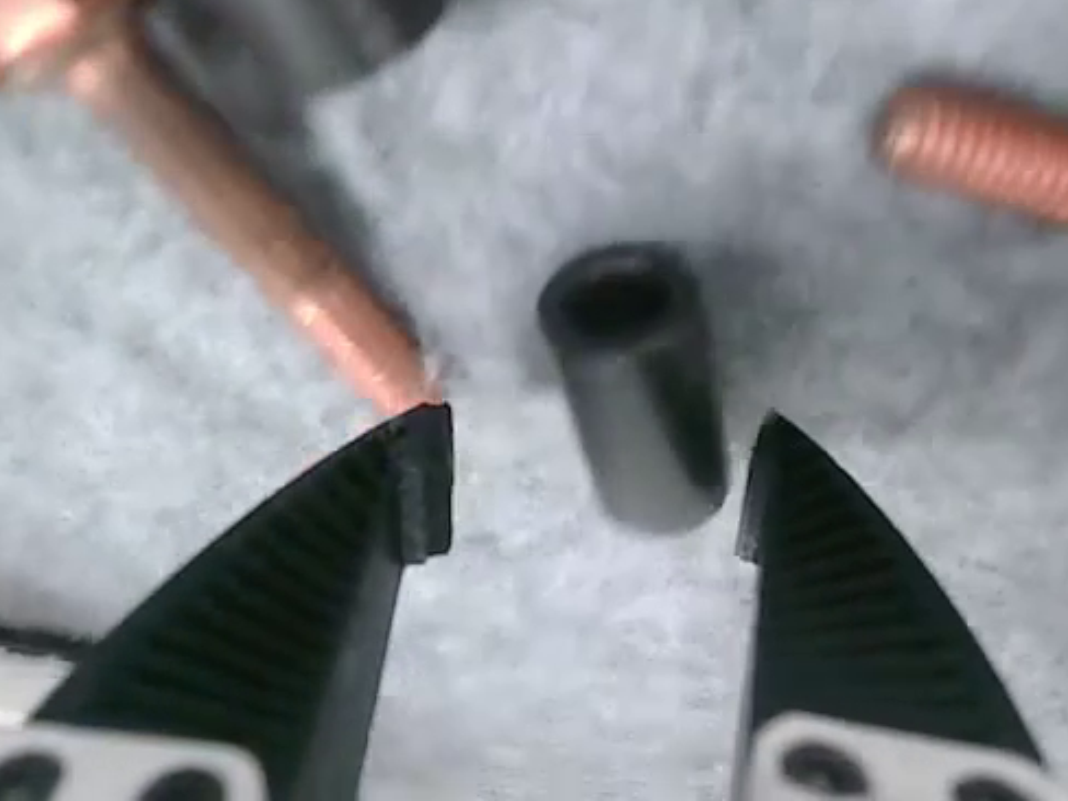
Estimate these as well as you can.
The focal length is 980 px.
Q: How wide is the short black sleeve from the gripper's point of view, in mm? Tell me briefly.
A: Somewhere near 17 mm.
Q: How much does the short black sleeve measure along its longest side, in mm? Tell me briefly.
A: About 37 mm.
